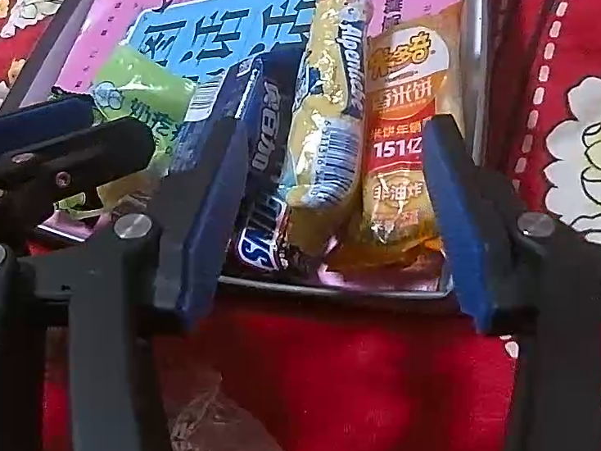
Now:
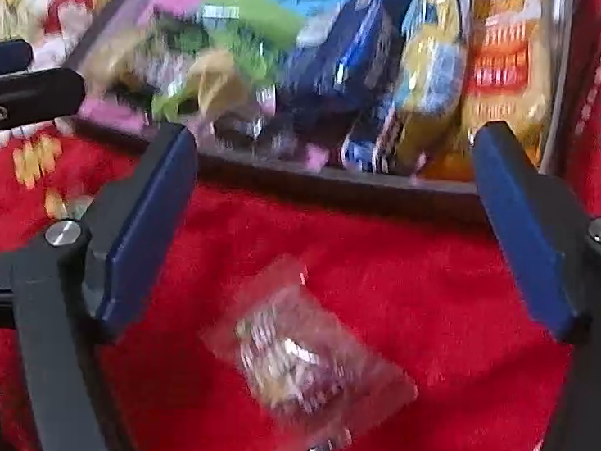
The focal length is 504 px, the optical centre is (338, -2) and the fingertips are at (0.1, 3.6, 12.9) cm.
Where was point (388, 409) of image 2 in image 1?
out of view
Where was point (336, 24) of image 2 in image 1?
[221, 95]
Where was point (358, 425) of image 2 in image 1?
out of view
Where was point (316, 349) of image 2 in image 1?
out of view
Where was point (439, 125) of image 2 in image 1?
[338, 213]
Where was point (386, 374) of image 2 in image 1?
out of view
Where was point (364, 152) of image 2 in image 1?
[262, 247]
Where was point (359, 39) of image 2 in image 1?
[241, 114]
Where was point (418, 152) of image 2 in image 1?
[326, 237]
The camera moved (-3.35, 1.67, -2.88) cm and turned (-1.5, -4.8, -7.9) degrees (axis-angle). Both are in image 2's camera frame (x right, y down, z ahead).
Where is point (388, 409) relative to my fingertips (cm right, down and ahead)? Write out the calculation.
In image 1: out of view, so can't triangulate
Estimated depth ≈ 11.6 cm
Right of the camera ≈ 1.5 cm
Down from the camera ≈ 12.6 cm
Offset = (right, down, depth) - fingertips = (1.5, 12.6, 11.6) - (0.1, 3.6, 12.9) = (1.4, 9.0, -1.3) cm
If I closed now, would that point be between the fingertips? no
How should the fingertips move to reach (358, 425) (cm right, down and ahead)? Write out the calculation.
In image 1: out of view, so can't triangulate
Estimated depth ≈ 11.3 cm
Right of the camera ≈ 0.6 cm
Down from the camera ≈ 13.1 cm
Offset = (right, down, depth) - fingertips = (0.6, 13.1, 11.3) - (0.1, 3.6, 12.9) = (0.5, 9.5, -1.6) cm
If I closed now, would that point be between the fingertips? no
